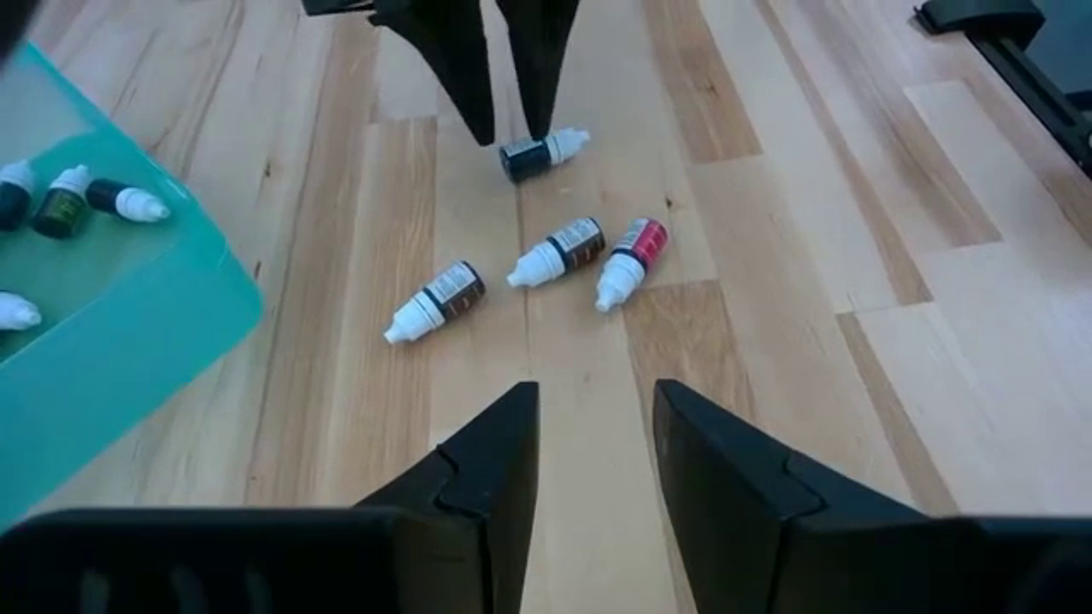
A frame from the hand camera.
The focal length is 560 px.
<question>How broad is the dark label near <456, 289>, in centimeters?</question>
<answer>Approx. 2.2 cm</answer>
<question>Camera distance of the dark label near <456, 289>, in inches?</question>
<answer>Approx. 9.6 in</answer>
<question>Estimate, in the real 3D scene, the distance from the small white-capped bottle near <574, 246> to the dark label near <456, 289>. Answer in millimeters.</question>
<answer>Approx. 56 mm</answer>
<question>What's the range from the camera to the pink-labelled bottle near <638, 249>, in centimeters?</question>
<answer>Approx. 24.5 cm</answer>
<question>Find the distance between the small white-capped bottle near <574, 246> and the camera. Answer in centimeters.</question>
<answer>Approx. 25.1 cm</answer>
